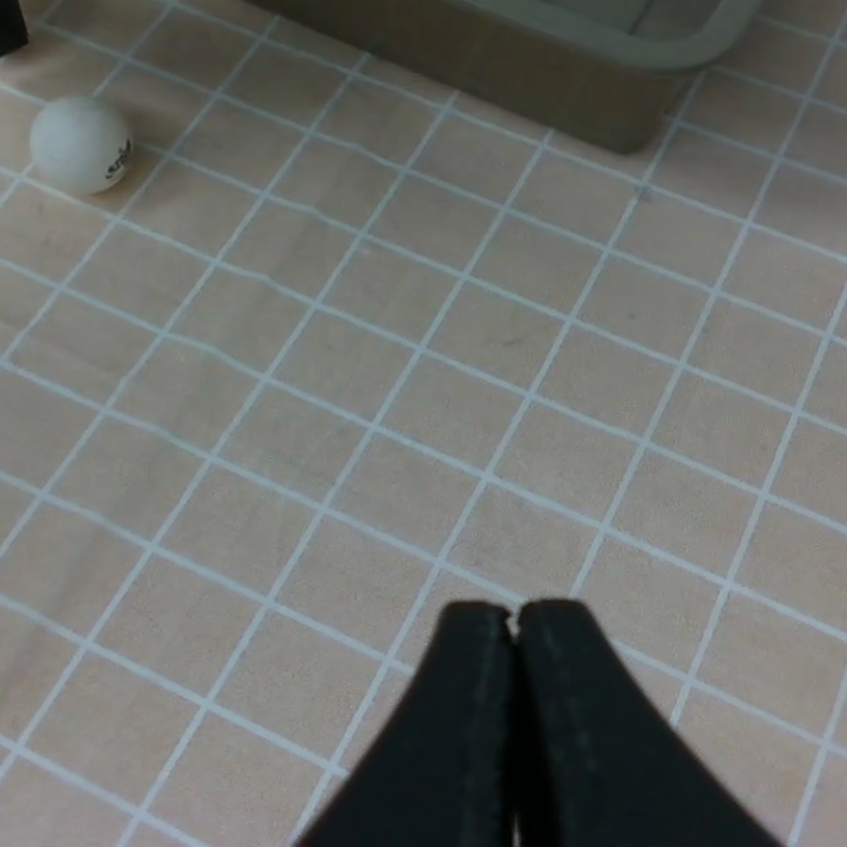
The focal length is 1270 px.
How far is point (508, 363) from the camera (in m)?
0.51
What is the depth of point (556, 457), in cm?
48.3
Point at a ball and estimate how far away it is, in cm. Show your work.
Location: (80, 140)
Edges: (30, 146), (132, 146)
Apparent span = 132 - 30 = 102 px
Real span ≈ 4.0 cm
Depth = focal length · real span / apparent span = 1270 · 4.0 / 102 = 49.8 cm
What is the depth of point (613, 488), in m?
0.48
